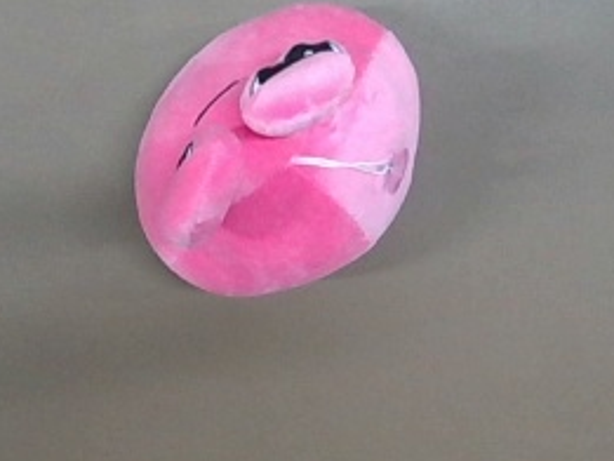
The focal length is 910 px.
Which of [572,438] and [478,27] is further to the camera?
[572,438]

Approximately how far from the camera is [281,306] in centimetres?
64.1

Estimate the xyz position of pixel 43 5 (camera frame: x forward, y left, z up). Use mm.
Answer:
(604, 176, 150)

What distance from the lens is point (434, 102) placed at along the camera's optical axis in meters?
0.610

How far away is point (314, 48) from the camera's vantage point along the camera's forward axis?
0.441 metres

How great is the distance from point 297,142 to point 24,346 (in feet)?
0.996

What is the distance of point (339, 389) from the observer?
0.652m

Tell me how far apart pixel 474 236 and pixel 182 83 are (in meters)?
0.226

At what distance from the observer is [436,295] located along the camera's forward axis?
2.088ft

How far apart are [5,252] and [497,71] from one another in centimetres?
35.9

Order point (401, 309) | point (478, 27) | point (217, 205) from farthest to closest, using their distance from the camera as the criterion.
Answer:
point (401, 309) → point (478, 27) → point (217, 205)

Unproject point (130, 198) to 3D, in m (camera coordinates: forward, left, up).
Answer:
(0.628, 0.121, 0.023)

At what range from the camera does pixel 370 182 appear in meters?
0.498

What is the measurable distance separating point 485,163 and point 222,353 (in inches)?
8.91

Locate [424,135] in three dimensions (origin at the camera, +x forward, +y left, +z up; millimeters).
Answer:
(614, -80, 65)

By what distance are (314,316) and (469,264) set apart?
114 millimetres

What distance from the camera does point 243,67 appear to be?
1.650 feet

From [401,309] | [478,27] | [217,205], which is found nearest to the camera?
[217,205]

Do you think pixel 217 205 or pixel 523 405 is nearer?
pixel 217 205

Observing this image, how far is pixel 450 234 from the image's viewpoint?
0.628m

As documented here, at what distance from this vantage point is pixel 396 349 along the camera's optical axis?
0.645 m

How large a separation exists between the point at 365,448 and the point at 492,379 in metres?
0.103
